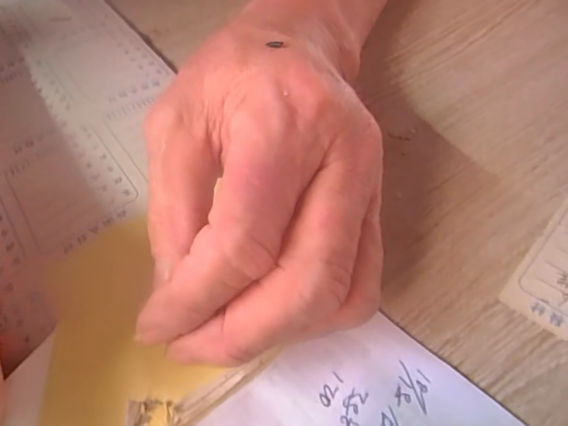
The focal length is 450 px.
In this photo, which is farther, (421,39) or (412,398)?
(421,39)

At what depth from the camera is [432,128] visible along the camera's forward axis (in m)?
0.220

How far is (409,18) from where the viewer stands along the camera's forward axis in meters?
0.276

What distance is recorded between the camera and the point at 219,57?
6.01 inches

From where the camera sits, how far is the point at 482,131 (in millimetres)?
218

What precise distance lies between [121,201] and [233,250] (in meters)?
0.087

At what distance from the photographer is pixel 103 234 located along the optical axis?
6.88 inches

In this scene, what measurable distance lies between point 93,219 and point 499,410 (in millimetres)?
159

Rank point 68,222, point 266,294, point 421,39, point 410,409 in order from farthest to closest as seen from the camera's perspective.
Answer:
point 421,39
point 68,222
point 410,409
point 266,294

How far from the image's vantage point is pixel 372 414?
0.466ft

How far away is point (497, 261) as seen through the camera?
0.177 metres

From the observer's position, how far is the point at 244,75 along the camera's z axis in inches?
5.47

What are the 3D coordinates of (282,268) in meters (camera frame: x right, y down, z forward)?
(-0.001, 0.015, 0.122)

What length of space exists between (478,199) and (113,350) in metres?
0.154

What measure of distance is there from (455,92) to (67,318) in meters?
0.205

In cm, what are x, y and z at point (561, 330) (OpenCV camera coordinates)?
(9.3, 4.0, 15.8)

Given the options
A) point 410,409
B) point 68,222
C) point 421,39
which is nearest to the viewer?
point 410,409

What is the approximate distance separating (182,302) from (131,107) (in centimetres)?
13.5

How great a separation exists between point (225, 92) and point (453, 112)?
0.129 metres

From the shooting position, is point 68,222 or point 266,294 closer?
point 266,294

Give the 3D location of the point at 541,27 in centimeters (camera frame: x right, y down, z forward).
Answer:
(14.3, -10.3, 27.1)

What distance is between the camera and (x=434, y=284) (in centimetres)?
17.0
